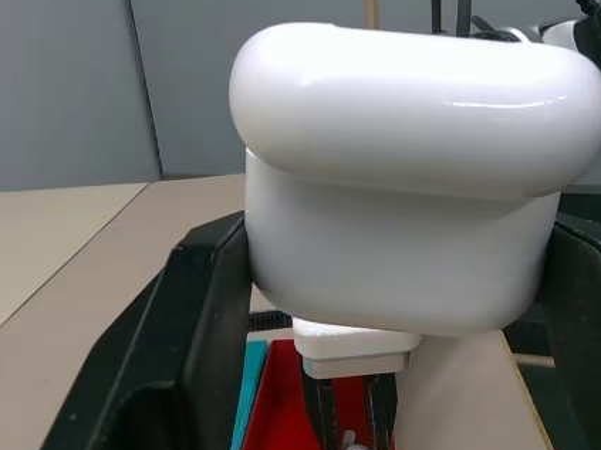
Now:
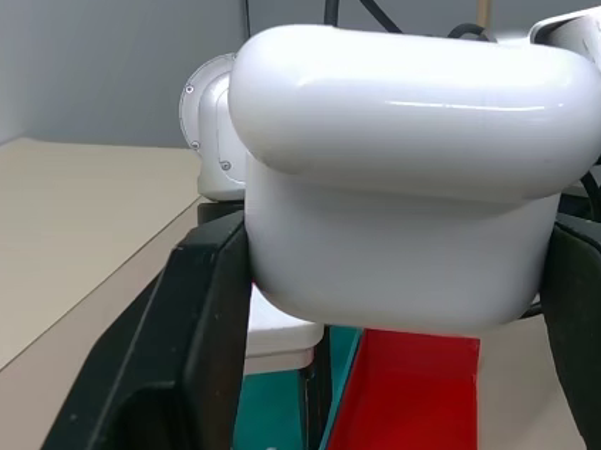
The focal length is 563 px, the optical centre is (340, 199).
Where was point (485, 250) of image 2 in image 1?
moved
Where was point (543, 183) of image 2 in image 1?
on the gripper
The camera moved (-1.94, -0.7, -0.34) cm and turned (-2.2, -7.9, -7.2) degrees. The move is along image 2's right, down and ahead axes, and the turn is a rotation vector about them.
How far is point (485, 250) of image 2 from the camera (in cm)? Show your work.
In image 1: it moved, so can't triangulate
Estimated depth ≈ 8.8 cm
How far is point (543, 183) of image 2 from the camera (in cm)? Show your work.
In image 1: it moves with the camera, so can't triangulate
Estimated depth ≈ 7.6 cm
